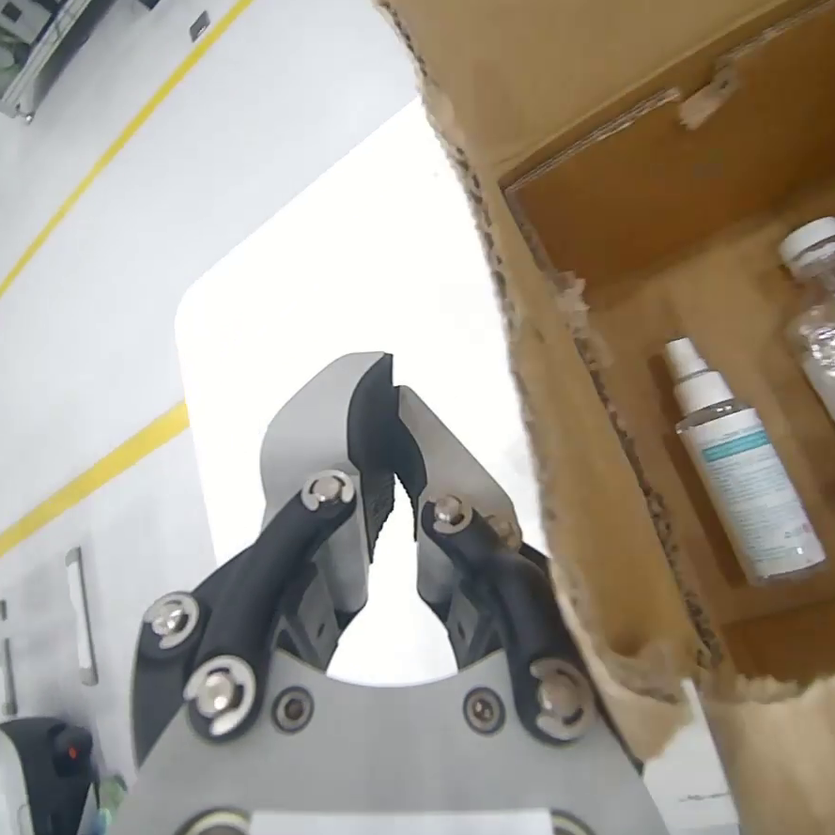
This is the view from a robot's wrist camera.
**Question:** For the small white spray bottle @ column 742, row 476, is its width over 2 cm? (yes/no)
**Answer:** Yes.

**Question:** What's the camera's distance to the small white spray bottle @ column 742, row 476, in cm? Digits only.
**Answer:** 23.2

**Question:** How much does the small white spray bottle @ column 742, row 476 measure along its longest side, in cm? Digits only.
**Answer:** 14.0

